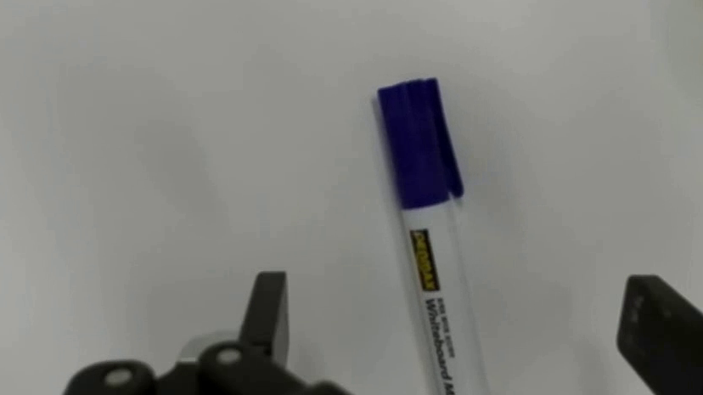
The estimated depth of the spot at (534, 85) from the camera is 196 millimeters.
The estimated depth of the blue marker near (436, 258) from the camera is 187 millimeters.
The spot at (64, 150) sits 200 millimeters from the camera.
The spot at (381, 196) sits 200 millimeters from the camera.
